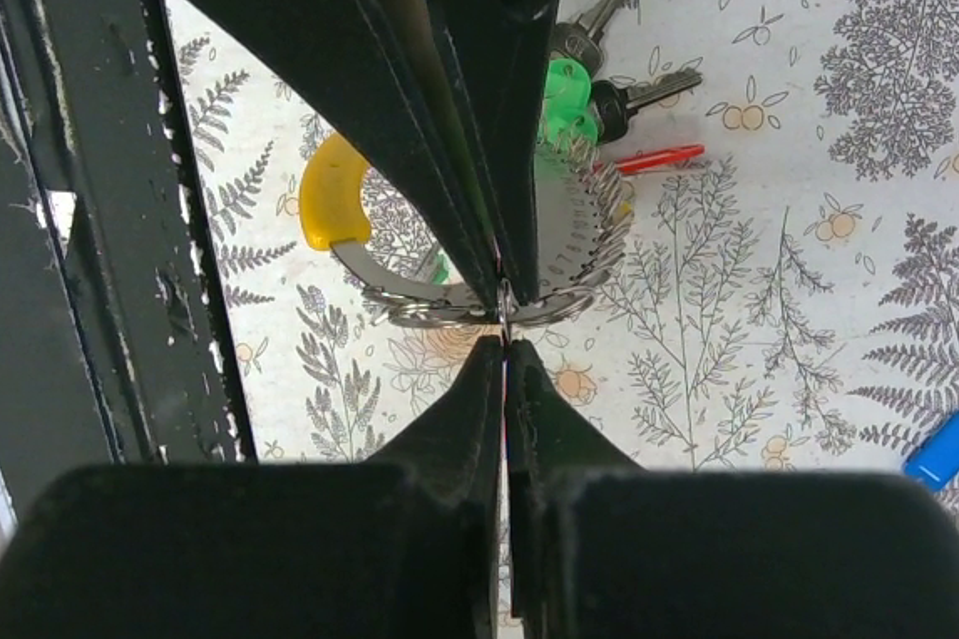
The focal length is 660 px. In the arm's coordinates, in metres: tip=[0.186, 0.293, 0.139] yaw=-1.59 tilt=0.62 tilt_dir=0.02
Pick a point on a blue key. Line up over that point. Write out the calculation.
Blue key: at (951, 445)
Where the gripper would land: (518, 233)
Offset right in the picture ≈ 0.197 m
Offset up in the picture ≈ -0.097 m
Picture right, in the arm's axes = (cos(yaw), sin(yaw)) = (cos(-1.59), sin(-1.59)) = (-0.019, -1.000)
Picture up, in the arm's axes = (-sin(yaw), cos(yaw)) = (1.000, -0.019)
Move = offset right × picture right + offset up × picture up = 0.197 × (-0.019, -1.000) + (-0.097) × (1.000, -0.019) = (-0.101, -0.195) m
Target = tip + move = (0.186, 0.293) + (-0.101, -0.195) = (0.085, 0.098) m
Length of the move = √((-0.101)² + (-0.195)²) = 0.220 m
Lined up already (within 0.02 m)? 0.220 ≥ 0.02, so no
